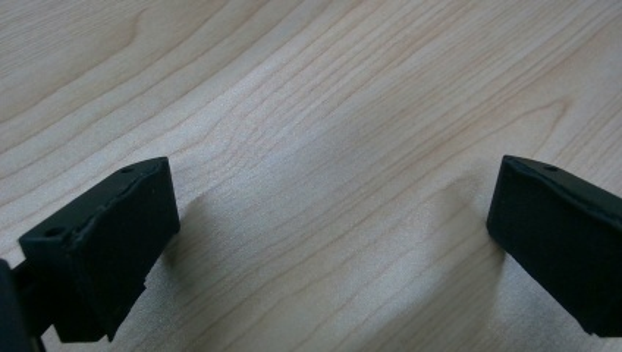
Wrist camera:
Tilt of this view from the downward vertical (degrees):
22°
